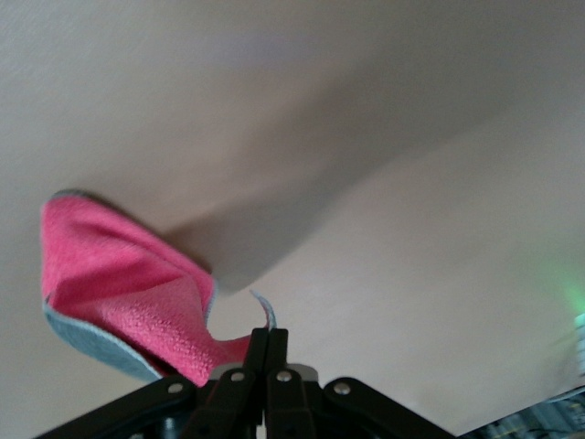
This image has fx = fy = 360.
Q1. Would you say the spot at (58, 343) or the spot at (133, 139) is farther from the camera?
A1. The spot at (58, 343).

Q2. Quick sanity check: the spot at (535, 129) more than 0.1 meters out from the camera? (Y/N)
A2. Y.

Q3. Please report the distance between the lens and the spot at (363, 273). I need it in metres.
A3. 0.324 meters.

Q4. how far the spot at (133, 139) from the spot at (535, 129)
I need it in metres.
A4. 0.284 meters.

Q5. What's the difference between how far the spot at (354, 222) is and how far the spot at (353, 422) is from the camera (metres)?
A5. 0.187 meters.

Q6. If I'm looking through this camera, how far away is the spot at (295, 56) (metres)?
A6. 0.204 meters.

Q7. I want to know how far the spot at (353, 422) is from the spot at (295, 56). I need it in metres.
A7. 0.185 meters.

